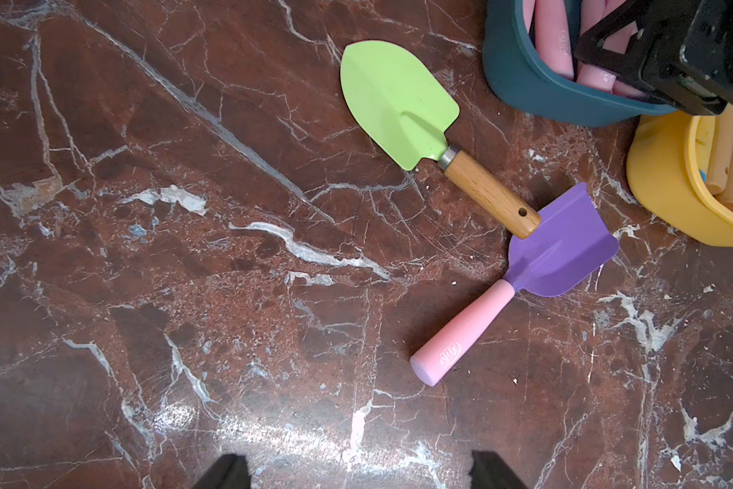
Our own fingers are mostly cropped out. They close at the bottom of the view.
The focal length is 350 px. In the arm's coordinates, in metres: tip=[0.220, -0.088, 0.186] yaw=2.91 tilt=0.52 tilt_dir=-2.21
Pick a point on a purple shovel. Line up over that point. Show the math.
Purple shovel: pixel (550, 261)
Going straight down, the gripper lands at: (305, 344)
Gap right in the picture ≈ 0.207 m
Gap up in the picture ≈ 0.060 m
Picture right, in the arm's axes = (cos(yaw), sin(yaw)) = (cos(2.91), sin(2.91)) = (-0.973, 0.230)
Picture up, in the arm's axes = (-sin(yaw), cos(yaw)) = (-0.230, -0.973)
Move = gap right × picture right + gap up × picture up = 0.207 × (-0.973, 0.230) + 0.060 × (-0.230, -0.973) = (-0.215, -0.011) m
New position = tip + move = (0.220, -0.088) + (-0.215, -0.011) = (0.005, -0.099) m
Distance to move = √((-0.215)² + (-0.011)²) = 0.215 m
Lined up before moving (within 0.02 m)? 0.215 ≥ 0.02, so no
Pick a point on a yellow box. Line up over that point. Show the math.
Yellow box: pixel (662, 169)
Going straight down, the gripper lands at: (305, 344)
Gap right in the picture ≈ 0.282 m
Gap up in the picture ≈ 0.129 m
Picture right, in the arm's axes = (cos(yaw), sin(yaw)) = (cos(2.91), sin(2.91)) = (-0.973, 0.230)
Picture up, in the arm's axes = (-sin(yaw), cos(yaw)) = (-0.230, -0.973)
Move = gap right × picture right + gap up × picture up = 0.282 × (-0.973, 0.230) + 0.129 × (-0.230, -0.973) = (-0.304, -0.061) m
New position = tip + move = (0.220, -0.088) + (-0.304, -0.061) = (-0.084, -0.149) m
Distance to move = √((-0.304)² + (-0.061)²) = 0.310 m
Lined up before moving (within 0.02 m)? 0.310 ≥ 0.02, so no
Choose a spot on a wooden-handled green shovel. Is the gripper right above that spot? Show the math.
Wooden-handled green shovel: pixel (399, 103)
Going straight down, the gripper lands at: (305, 344)
Gap right in the picture ≈ 0.073 m
Gap up in the picture ≈ 0.177 m
Picture right, in the arm's axes = (cos(yaw), sin(yaw)) = (cos(2.91), sin(2.91)) = (-0.973, 0.230)
Picture up, in the arm's axes = (-sin(yaw), cos(yaw)) = (-0.230, -0.973)
Move = gap right × picture right + gap up × picture up = 0.073 × (-0.973, 0.230) + 0.177 × (-0.230, -0.973) = (-0.112, -0.155) m
New position = tip + move = (0.220, -0.088) + (-0.112, -0.155) = (0.108, -0.243) m
Distance to move = √((-0.112)² + (-0.155)²) = 0.191 m
Lined up (within 0.02 m)? 0.191 ≥ 0.02, so no
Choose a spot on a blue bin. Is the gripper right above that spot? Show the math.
Blue bin: pixel (522, 79)
Going straight down, the gripper lands at: (305, 344)
Gap right in the picture ≈ 0.155 m
Gap up in the picture ≈ 0.184 m
Picture right, in the arm's axes = (cos(yaw), sin(yaw)) = (cos(2.91), sin(2.91)) = (-0.973, 0.230)
Picture up, in the arm's axes = (-sin(yaw), cos(yaw)) = (-0.230, -0.973)
Move = gap right × picture right + gap up × picture up = 0.155 × (-0.973, 0.230) + 0.184 × (-0.230, -0.973) = (-0.193, -0.143) m
New position = tip + move = (0.220, -0.088) + (-0.193, -0.143) = (0.027, -0.231) m
Distance to move = √((-0.193)² + (-0.143)²) = 0.240 m
Lined up (within 0.02 m)? 0.240 ≥ 0.02, so no
